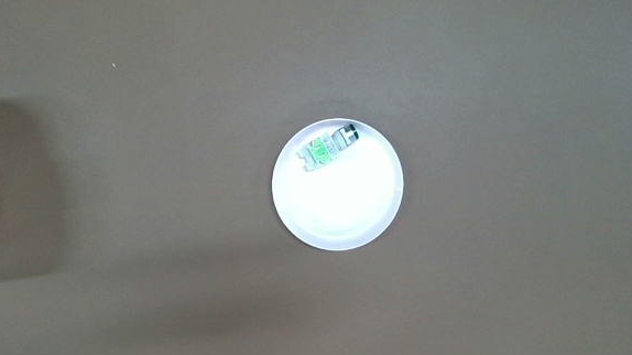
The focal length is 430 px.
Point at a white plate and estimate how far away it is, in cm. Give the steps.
Pixel: (337, 205)
Edge pixels: (272, 184), (403, 184)
Size in pixels = 403 − 272 = 131 px
Physical size ≈ 18.5 cm
Depth = focal length × physical size / size in pixels = 430 × 18.5 / 131 = 60.7 cm
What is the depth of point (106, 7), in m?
0.58
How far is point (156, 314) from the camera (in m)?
0.65
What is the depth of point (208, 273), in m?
0.64
